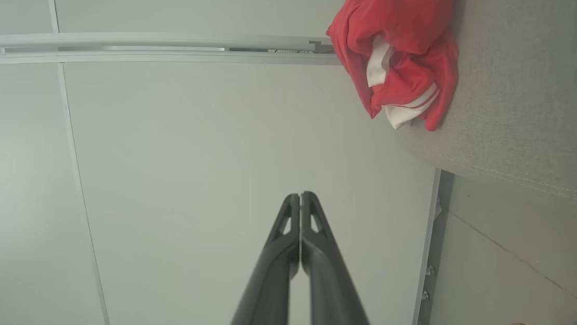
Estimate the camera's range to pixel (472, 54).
Estimated at 259 mm.
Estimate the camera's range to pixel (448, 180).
Estimated at 845 mm.
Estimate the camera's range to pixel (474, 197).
Estimated at 756 mm.
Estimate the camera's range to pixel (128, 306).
Estimated at 872 mm.
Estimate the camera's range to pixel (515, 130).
Estimated at 206 mm.
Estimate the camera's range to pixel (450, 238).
Estimated at 839 mm.
